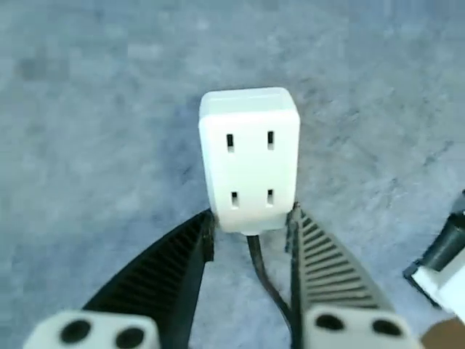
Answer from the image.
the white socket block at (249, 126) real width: 3.2 cm.
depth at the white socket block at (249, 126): 10.2 cm.
